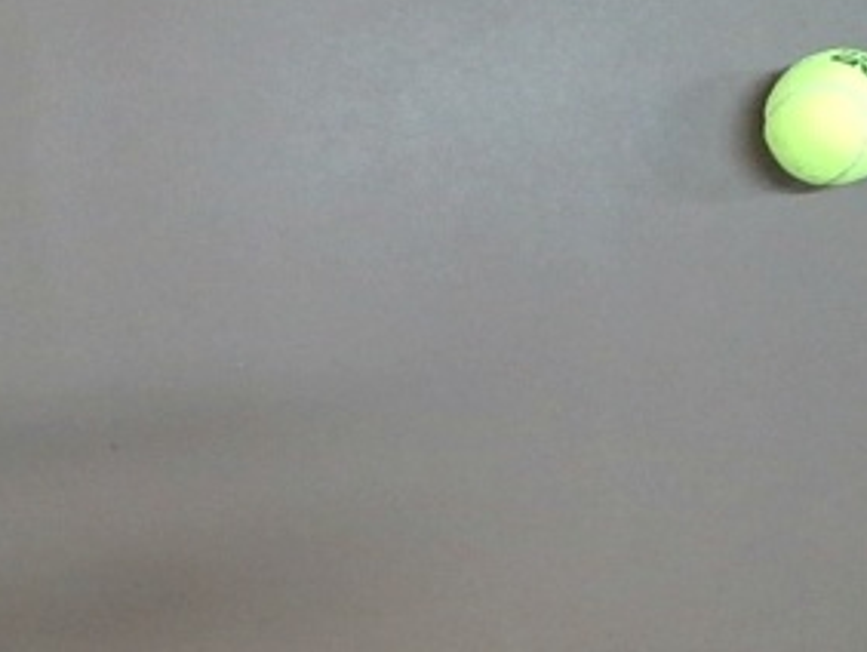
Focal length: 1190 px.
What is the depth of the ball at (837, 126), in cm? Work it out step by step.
True span ≈ 6.3 cm
Endpoints: (837, 50), (837, 182)
Span in the image = 182 - 50 = 132 px
Distance from the camera = focal length · true span / span in the image = 1190 · 6.3 / 132 = 56.8 cm
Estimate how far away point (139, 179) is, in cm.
63.9
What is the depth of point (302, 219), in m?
0.641
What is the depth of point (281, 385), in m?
0.656
